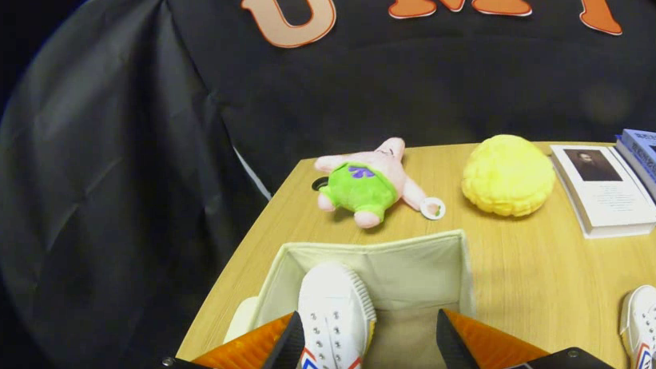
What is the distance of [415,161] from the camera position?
63.4 cm

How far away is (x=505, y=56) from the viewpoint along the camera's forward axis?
471mm

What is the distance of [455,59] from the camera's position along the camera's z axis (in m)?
0.540

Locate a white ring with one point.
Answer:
[433,208]

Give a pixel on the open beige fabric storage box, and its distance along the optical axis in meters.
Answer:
(451,261), 0.212 meters

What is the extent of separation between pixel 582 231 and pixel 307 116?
80.2 centimetres

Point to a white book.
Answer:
(605, 190)

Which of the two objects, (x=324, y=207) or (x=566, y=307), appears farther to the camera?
(x=324, y=207)

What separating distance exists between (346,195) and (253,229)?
14.02 inches

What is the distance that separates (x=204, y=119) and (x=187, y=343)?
78.1cm

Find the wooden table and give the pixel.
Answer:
(537, 274)

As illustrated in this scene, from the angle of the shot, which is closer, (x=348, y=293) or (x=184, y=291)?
(x=348, y=293)

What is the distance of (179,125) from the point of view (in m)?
0.768

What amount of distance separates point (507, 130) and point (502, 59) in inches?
9.35

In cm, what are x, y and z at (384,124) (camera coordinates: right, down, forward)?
(16.2, -20.5, 74.7)

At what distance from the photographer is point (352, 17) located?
55.8 centimetres

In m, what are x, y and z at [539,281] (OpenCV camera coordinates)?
(0.285, 0.148, 0.247)

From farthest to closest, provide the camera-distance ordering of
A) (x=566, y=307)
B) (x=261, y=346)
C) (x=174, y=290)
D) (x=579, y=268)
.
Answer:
(x=174, y=290) → (x=579, y=268) → (x=566, y=307) → (x=261, y=346)

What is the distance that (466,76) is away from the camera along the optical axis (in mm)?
557

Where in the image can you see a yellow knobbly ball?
[507, 175]

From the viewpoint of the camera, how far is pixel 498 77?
51.6 cm

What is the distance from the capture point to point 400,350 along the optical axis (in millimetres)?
254
